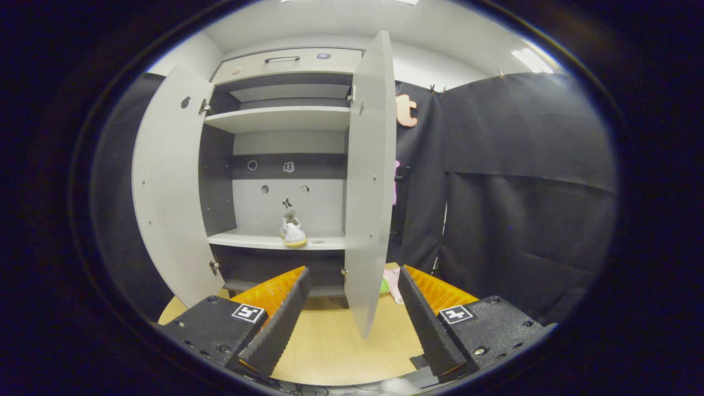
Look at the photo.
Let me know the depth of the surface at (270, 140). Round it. 26in
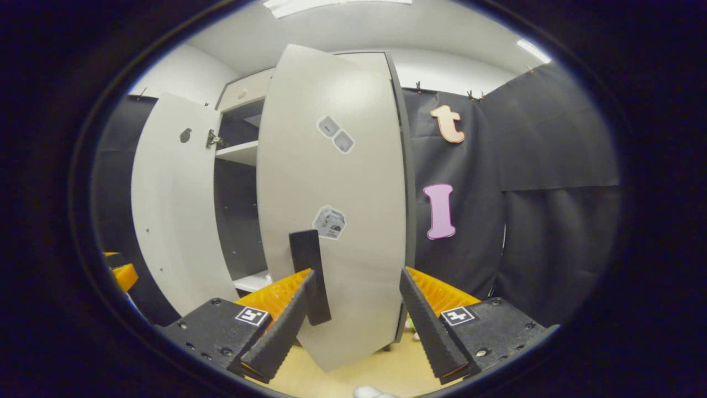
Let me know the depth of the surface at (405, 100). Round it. 34in
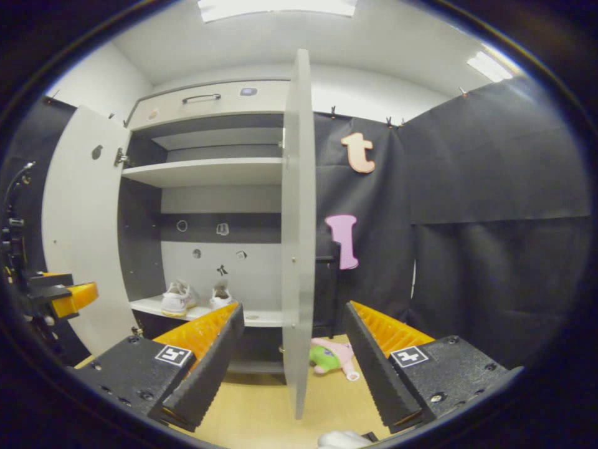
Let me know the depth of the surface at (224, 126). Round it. 20in
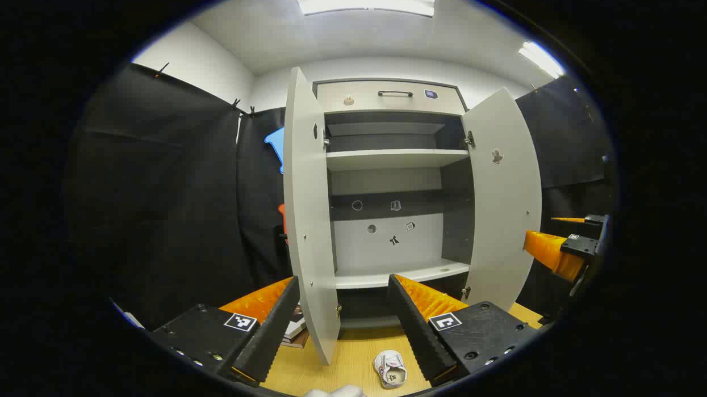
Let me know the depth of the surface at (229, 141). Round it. 33in
